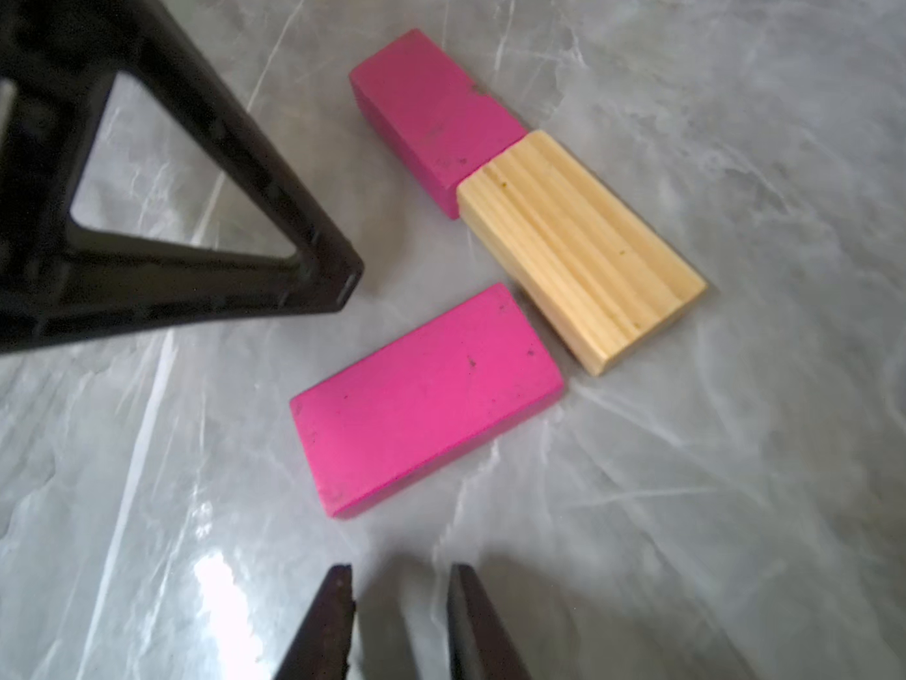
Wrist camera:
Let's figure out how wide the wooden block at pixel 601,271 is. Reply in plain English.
roughly 0.031m

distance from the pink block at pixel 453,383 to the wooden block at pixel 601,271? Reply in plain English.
My estimate is 0.043m.

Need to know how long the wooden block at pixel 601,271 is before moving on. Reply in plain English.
I'd say 0.059m.

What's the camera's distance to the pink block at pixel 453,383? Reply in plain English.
Maybe 0.101m.

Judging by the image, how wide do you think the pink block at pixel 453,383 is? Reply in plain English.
Around 0.029m, I'd say.

